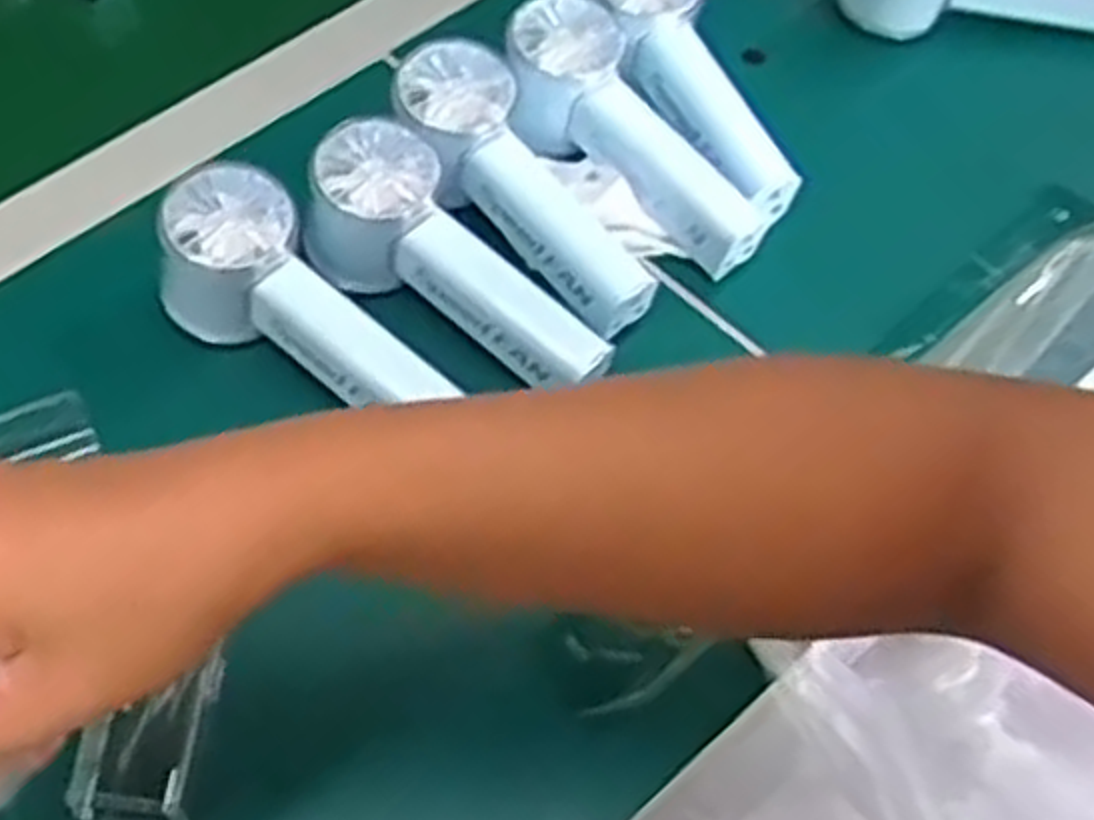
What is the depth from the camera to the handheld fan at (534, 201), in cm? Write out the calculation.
Edges: (420, 46), (618, 335)
True span across the view ≈ 15.4 cm
Apparent span = √((618 - 420)² + (335 - 46)²) = 350 px
Focal length ≈ 1310 px
Distance from the camera = focal length × true span / apparent span = 1310 × 15.4 / 350 = 57.6 cm
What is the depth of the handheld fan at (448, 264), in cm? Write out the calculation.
Edges: (335, 127), (573, 384)
True span across the view ≈ 14.5 cm
Apparent span = √((573 - 335)² + (384 - 127)²) = 350 px
Distance from the camera = focal length × true span / apparent span = 1310 × 14.5 / 350 = 54.3 cm
